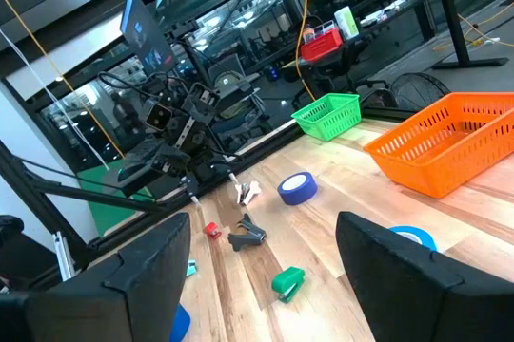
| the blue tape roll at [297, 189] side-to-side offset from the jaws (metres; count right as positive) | 0.081 |
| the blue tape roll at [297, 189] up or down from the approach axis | down |
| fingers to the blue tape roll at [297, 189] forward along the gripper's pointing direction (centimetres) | 35.3 |
